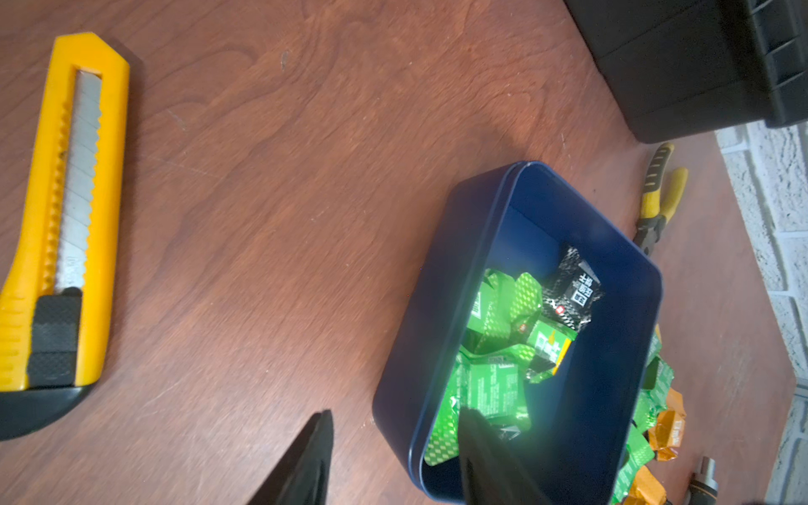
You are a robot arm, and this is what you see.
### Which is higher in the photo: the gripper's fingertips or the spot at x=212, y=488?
The gripper's fingertips

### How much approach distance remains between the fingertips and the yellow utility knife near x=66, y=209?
5.1 centimeters

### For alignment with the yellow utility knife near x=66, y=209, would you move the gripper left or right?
Left

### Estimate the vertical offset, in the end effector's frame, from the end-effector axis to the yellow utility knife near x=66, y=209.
5.2 centimeters up

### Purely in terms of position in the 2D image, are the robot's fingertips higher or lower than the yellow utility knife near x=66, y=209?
Lower

